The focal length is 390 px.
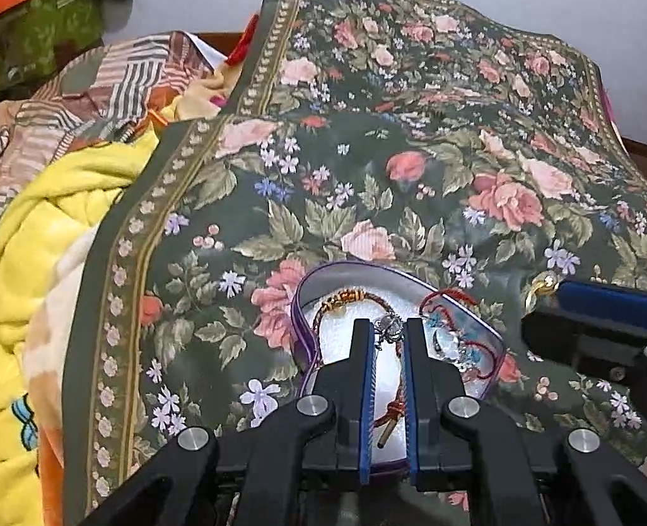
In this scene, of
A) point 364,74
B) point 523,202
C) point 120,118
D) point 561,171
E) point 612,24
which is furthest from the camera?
point 612,24

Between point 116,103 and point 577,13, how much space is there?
167.3cm

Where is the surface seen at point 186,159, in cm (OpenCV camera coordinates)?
(-11.1, -7.9, 28.8)

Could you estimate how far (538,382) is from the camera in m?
0.183

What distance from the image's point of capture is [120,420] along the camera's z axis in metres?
0.186

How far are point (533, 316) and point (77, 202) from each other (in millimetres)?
366

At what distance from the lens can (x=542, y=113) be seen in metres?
0.568

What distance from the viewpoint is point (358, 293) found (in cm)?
19.0

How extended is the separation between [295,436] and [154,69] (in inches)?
36.80

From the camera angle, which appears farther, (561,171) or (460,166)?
(561,171)

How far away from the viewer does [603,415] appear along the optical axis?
0.168m

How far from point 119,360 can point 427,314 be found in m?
0.176

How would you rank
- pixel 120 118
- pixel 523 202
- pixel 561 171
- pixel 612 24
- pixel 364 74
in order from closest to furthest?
1. pixel 523 202
2. pixel 561 171
3. pixel 364 74
4. pixel 120 118
5. pixel 612 24

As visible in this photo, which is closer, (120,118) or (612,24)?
(120,118)

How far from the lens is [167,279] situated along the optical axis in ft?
0.683

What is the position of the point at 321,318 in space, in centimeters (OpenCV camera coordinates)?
(-0.1, 2.6, 18.1)

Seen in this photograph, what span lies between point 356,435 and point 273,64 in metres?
0.507

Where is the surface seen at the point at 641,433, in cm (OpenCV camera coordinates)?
(18.2, 11.0, 15.6)

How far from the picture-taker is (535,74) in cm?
59.9

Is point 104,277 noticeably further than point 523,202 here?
No

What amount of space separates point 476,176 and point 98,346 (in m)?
0.281

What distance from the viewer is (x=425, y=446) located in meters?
0.070

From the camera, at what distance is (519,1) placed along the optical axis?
43.75 inches
